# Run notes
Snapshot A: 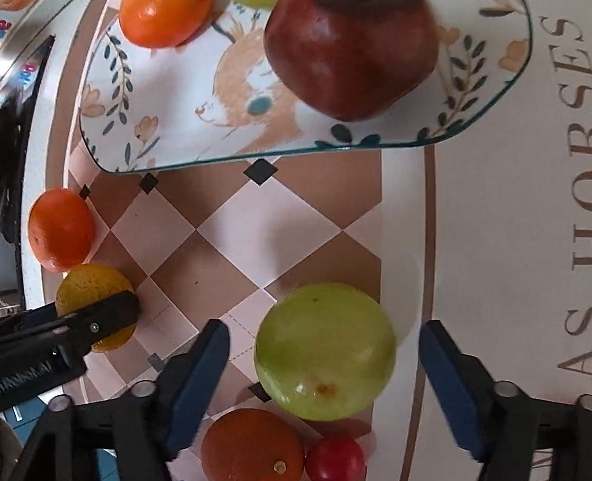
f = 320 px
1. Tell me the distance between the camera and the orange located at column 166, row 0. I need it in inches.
5.0
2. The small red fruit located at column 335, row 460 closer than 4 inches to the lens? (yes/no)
No.
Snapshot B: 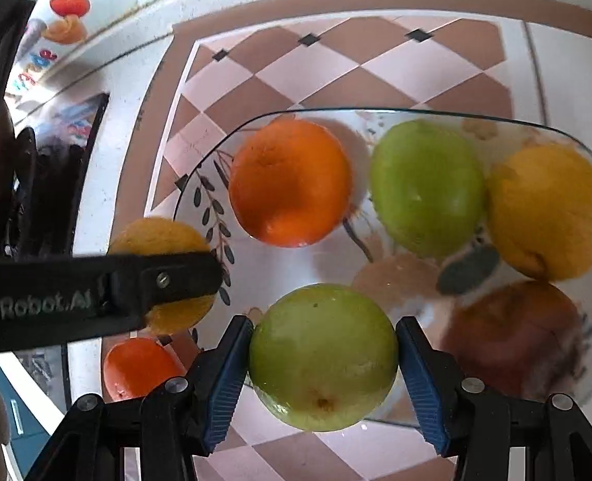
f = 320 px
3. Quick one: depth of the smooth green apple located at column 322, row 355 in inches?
3.4
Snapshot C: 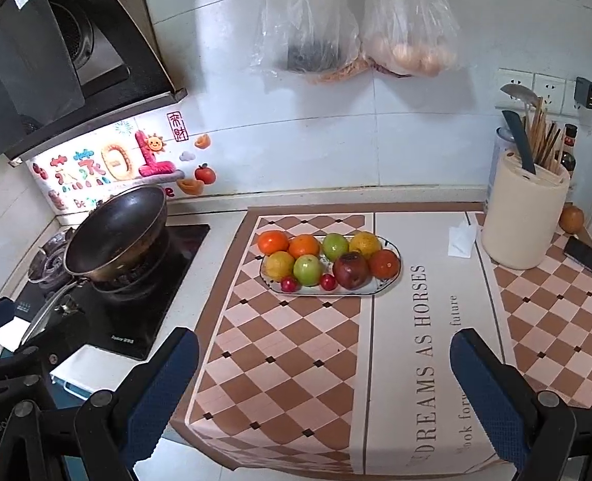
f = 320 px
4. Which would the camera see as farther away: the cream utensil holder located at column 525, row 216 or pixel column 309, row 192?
pixel column 309, row 192
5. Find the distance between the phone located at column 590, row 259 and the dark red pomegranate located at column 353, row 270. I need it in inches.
21.8
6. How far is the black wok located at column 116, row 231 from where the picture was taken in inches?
30.3
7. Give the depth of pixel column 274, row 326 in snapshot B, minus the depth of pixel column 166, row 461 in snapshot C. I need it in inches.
-37.9
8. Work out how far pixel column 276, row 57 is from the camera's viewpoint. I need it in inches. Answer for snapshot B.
8.6
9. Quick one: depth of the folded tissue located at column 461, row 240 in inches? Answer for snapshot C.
23.6
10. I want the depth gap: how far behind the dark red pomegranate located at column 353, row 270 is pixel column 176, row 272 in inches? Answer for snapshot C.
6.9
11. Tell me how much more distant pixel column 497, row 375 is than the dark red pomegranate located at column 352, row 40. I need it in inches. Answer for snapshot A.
1.6
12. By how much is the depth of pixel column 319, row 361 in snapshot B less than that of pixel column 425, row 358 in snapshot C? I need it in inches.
14.6
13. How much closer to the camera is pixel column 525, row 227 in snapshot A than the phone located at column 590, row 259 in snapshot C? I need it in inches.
14.3
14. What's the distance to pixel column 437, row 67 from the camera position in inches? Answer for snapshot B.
6.8
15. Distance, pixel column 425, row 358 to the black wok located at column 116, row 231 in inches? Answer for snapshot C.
31.1
